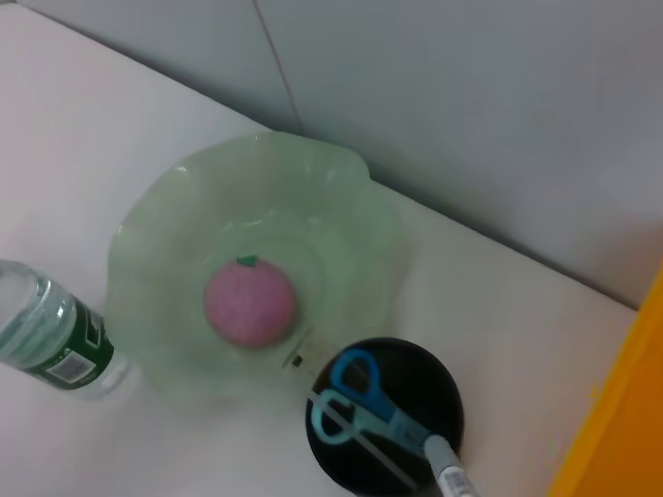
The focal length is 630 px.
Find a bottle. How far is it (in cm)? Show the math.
Position in the image: (54, 339)
Edges: (34, 376), (73, 297)
Size in the image = sqrt((73 - 34)^2 + (376 - 297)^2) = 88 px
Actual size: about 5.6 cm
Depth = focal length * actual size / size in the image = 630 * 5.6 / 88 = 40.1 cm
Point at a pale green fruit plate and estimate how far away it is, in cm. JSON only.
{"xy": [286, 199], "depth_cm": 50.9}
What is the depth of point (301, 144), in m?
0.487
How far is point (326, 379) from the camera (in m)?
0.336
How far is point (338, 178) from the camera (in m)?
0.478
